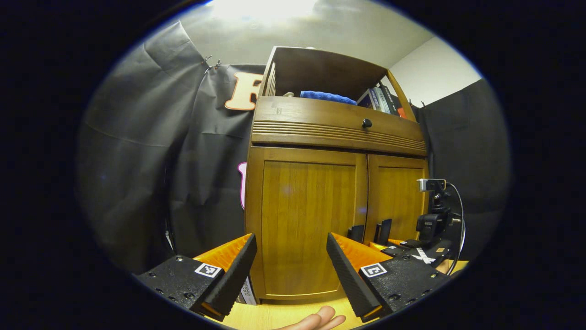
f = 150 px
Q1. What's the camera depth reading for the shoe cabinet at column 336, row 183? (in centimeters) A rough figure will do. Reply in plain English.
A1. 30 cm.

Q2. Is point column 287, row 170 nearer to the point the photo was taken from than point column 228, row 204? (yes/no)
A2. yes

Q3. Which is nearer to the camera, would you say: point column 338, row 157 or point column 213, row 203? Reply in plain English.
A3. point column 338, row 157

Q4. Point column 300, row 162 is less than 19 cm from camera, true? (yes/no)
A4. no

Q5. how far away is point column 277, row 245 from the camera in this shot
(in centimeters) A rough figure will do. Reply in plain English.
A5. About 27 cm from the camera.

